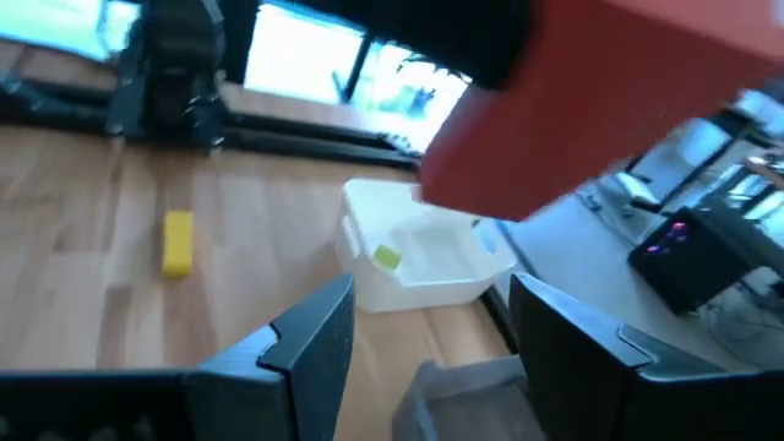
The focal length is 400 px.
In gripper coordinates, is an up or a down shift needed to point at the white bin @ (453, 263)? down
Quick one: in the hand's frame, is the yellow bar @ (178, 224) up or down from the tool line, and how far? down: 91 mm
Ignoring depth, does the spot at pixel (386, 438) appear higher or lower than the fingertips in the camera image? lower
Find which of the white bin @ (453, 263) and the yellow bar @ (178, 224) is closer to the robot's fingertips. the yellow bar
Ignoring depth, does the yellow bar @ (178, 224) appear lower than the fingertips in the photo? no
